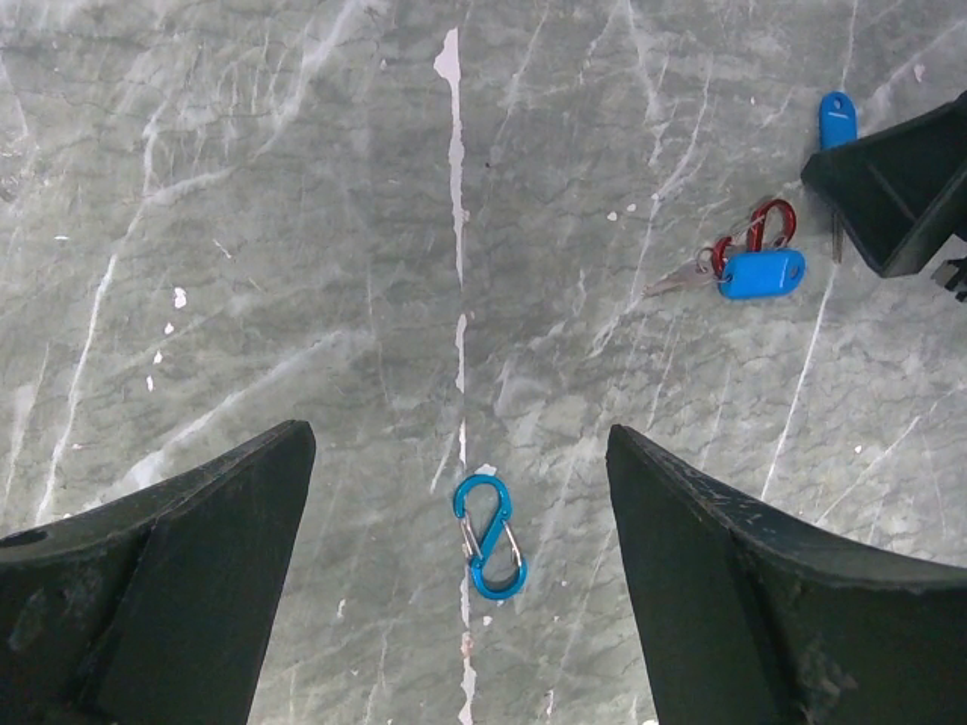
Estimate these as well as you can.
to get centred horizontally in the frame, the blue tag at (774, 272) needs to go left.
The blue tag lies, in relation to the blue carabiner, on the right side of it in the image.
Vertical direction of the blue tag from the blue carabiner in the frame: up
